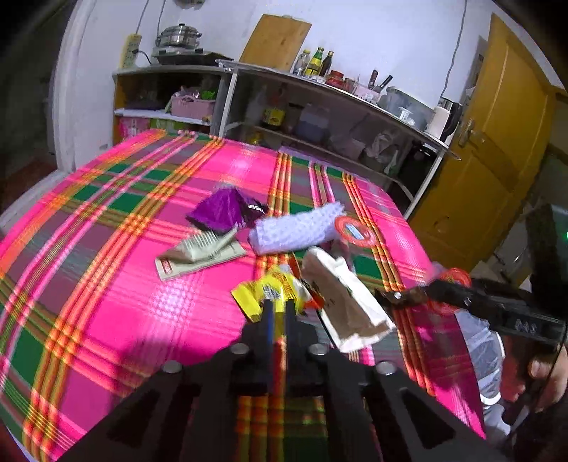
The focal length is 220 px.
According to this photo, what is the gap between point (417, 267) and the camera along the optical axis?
27.5cm

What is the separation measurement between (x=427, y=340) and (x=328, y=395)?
0.618 feet

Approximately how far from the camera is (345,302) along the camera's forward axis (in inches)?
5.98

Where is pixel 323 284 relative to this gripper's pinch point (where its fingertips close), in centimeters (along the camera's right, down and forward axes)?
(3.4, -0.6, 4.3)

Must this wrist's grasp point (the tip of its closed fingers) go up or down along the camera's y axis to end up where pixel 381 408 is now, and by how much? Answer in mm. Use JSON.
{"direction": "down", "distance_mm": 19}

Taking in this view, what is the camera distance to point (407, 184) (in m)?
1.100

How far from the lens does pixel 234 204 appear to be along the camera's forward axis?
196 millimetres

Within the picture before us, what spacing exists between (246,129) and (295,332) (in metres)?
1.352

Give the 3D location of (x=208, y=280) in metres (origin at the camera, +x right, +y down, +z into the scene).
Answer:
(-0.058, 0.025, 0.166)

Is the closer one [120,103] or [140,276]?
[140,276]

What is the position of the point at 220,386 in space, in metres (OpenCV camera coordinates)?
(-0.021, 0.047, 0.061)

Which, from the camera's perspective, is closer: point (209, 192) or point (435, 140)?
point (209, 192)

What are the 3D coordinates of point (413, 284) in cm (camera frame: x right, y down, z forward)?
(16.9, 4.6, 24.1)

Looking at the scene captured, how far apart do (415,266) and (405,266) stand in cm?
2.6

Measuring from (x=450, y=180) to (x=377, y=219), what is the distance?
3.408ft

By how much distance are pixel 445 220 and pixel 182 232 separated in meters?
1.426

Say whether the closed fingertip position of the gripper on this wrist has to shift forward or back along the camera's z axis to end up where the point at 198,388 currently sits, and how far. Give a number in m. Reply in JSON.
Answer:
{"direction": "back", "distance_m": 0.067}

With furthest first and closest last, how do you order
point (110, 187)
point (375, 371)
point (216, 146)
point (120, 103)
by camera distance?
point (120, 103), point (216, 146), point (110, 187), point (375, 371)

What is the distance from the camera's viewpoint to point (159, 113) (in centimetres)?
83.3

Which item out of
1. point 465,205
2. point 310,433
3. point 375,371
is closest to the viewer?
point 375,371

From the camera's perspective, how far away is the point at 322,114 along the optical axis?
3.350 feet

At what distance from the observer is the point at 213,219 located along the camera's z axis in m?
0.195

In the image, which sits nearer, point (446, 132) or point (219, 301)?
point (219, 301)

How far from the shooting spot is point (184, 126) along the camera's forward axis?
0.901 meters

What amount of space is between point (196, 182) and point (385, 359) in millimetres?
295

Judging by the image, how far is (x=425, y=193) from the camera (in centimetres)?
103.9

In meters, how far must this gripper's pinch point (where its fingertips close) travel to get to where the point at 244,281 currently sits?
0.056
